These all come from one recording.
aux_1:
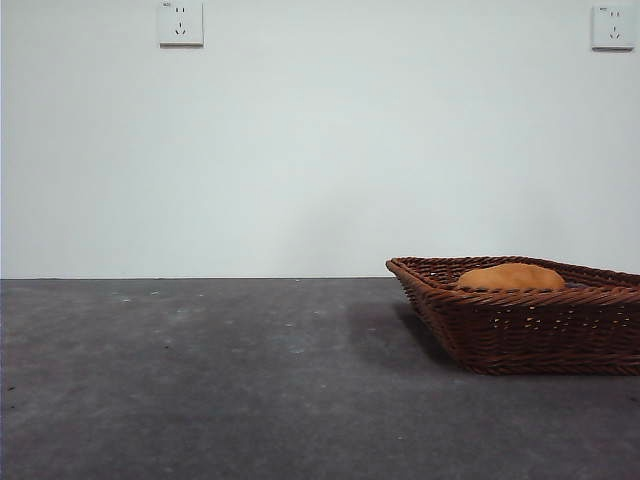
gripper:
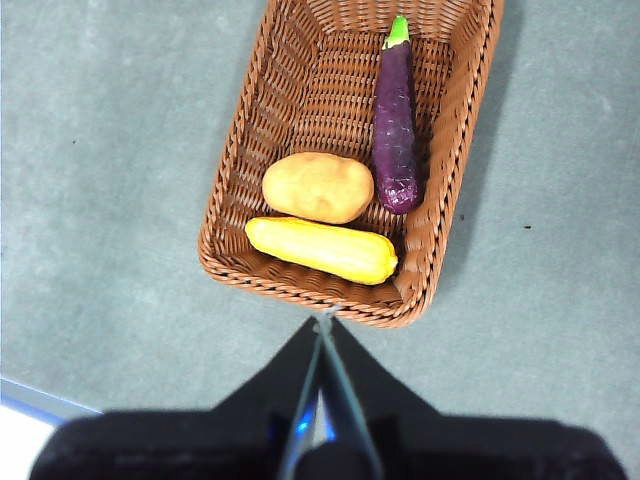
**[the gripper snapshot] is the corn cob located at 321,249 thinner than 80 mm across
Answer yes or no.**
Yes

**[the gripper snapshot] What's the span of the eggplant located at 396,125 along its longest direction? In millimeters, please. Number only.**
155

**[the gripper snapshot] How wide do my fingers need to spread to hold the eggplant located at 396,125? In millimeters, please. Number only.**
32

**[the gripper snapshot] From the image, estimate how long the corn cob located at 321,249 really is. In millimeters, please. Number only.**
126

